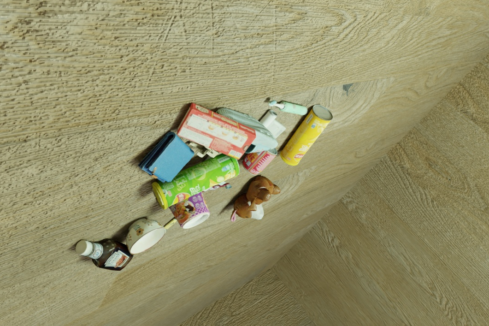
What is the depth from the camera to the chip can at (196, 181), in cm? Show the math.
Edges: (155, 197), (238, 162)
Real size across the line of sight ≈ 22.4 cm
Size in the image = √((238 − 155)² + (197 − 162)²) = 90 px
Focal length ≈ 420 px
Depth = focal length × real size / size in the image = 420 × 22.4 / 90 = 104.5 cm
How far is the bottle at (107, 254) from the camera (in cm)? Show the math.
Edges: (75, 247), (132, 258)
Real size across the line of sight ≈ 15.1 cm
Size in the image = √((132 − 75)² + (258 − 247)²) = 58 px
Depth = focal length × real size / size in the image = 420 × 15.1 / 58 = 109.3 cm
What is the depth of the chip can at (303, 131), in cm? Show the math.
Edges: (326, 107), (285, 162)
Real size across the line of sight ≈ 21.8 cm
Size in the image = √((326 − 285)² + (162 − 107)²) = 69 px
Depth = focal length × real size / size in the image = 420 × 21.8 / 69 = 132.7 cm
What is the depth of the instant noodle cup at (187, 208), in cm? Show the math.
Edges: (174, 218), (205, 203)
Real size across the line of sight ≈ 9.2 cm
Size in the image = √((205 − 174)² + (218 − 203)²) = 34 px
Depth = focal length × real size / size in the image = 420 × 9.2 / 34 = 113.6 cm
